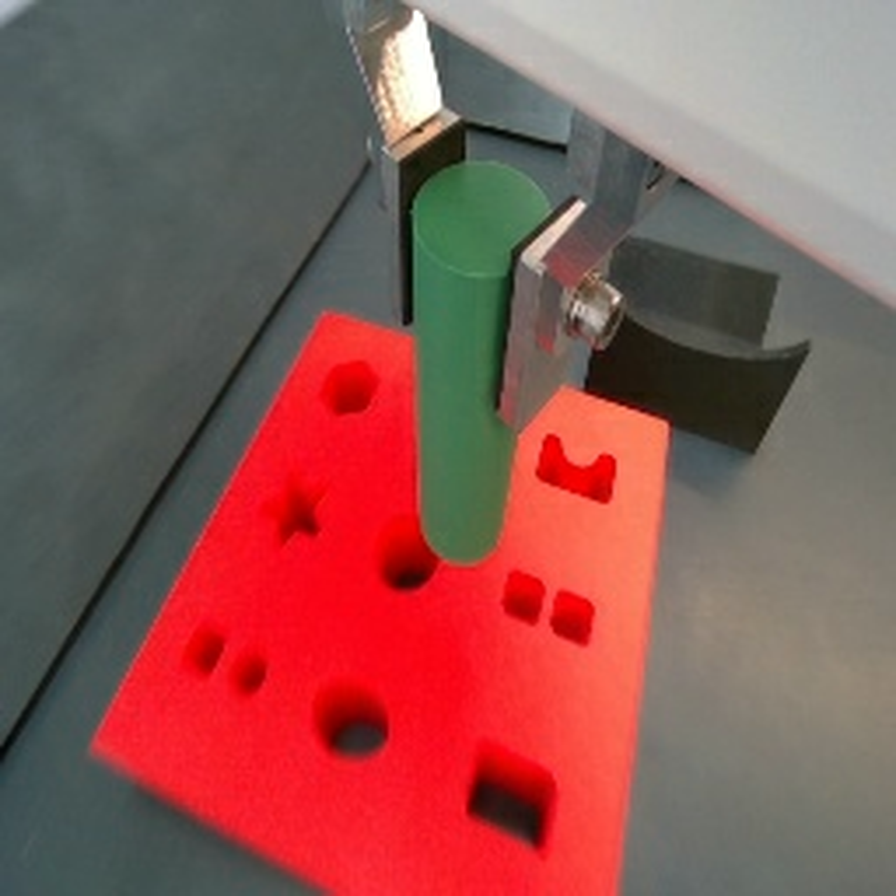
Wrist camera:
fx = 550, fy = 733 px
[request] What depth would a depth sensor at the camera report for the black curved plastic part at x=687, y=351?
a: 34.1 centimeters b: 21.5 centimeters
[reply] a
